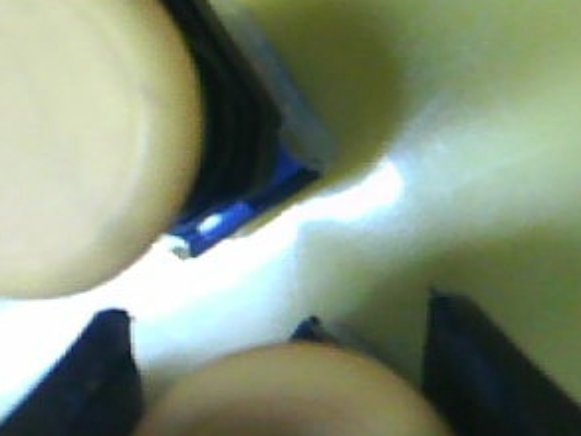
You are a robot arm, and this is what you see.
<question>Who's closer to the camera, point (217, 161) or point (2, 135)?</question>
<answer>point (2, 135)</answer>
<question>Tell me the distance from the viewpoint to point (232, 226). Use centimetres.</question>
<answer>15 centimeters</answer>
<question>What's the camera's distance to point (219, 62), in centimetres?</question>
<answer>13 centimeters</answer>
